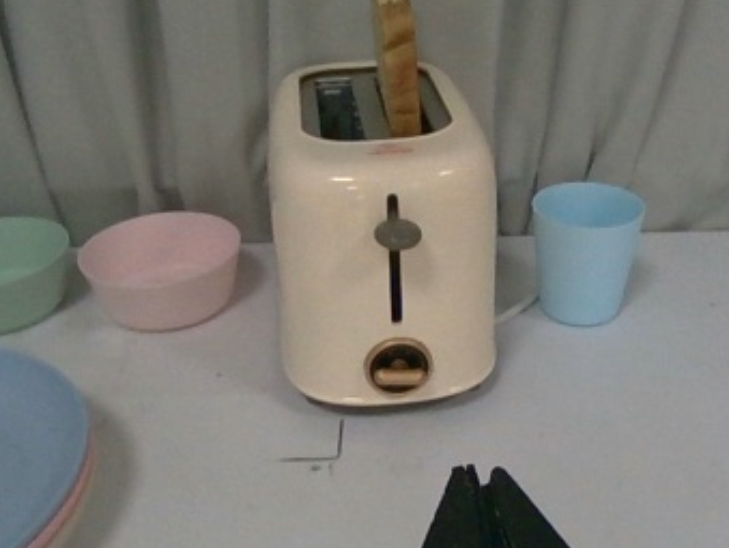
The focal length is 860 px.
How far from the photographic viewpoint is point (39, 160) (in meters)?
0.69

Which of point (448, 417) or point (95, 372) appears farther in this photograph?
point (95, 372)

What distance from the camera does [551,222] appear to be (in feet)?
1.88

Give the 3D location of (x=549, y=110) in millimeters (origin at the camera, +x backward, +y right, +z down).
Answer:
(-649, 140, -124)

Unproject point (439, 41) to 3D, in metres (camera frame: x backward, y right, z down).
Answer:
(-0.608, 0.053, -0.164)

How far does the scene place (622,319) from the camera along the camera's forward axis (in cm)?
61.5

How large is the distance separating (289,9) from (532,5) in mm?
172

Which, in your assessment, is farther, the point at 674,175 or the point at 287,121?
the point at 674,175

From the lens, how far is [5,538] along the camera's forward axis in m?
0.43

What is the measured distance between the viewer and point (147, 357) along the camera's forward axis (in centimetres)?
59.1

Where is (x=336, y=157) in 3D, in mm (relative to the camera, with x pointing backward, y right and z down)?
(-464, -15, -62)

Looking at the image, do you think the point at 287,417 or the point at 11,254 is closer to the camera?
the point at 287,417

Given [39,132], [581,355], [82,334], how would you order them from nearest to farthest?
[581,355], [82,334], [39,132]

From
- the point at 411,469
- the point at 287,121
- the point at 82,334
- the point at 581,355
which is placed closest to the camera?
the point at 411,469

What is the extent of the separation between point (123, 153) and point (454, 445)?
360mm

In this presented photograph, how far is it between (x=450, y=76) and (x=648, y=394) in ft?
0.86

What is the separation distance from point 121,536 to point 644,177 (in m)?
0.47

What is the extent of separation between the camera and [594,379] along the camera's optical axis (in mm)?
552

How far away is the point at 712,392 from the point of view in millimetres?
539

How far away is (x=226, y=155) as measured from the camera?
26.38 inches

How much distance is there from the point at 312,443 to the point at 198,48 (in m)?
0.30

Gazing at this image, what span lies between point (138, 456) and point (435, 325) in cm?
19.0

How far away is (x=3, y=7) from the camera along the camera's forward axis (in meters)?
0.62
